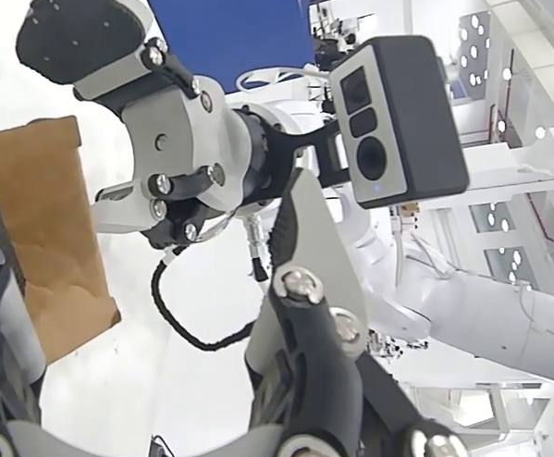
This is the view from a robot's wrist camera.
[INFO] closest between point (498, 231) and point (430, 165): point (430, 165)
[INFO] distance camera to point (369, 160): 8 inches
[INFO] distance from camera to point (351, 10): 261 inches
[INFO] sensor-to-point (199, 394) distance: 20 inches
[INFO] far object point (61, 13) vs point (136, 145): point (136, 145)
